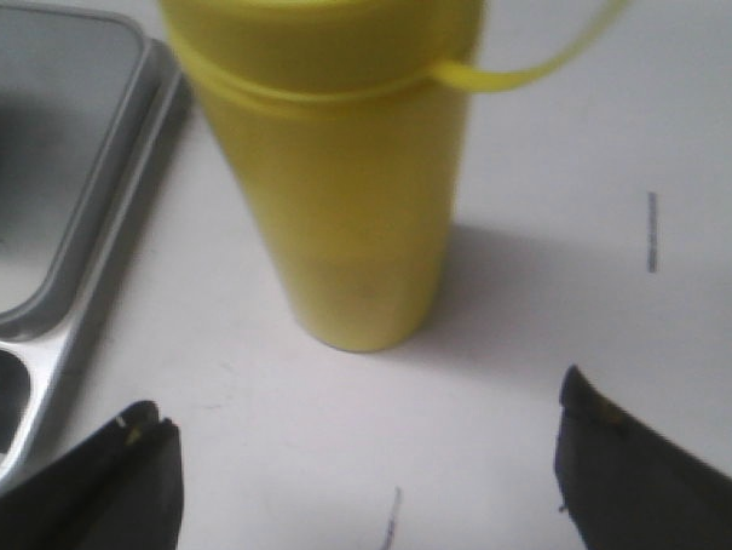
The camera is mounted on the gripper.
Viewed through the wrist-mounted camera, the yellow bottle at (344, 181) is displaced vertically from the gripper's boresight by 0.047 metres up.
The approach depth from the fingertips to the yellow bottle at (344, 181) is about 0.020 metres.
The side-to-side move that centers the gripper on the yellow bottle at (344, 181) is 0.005 metres to the left.
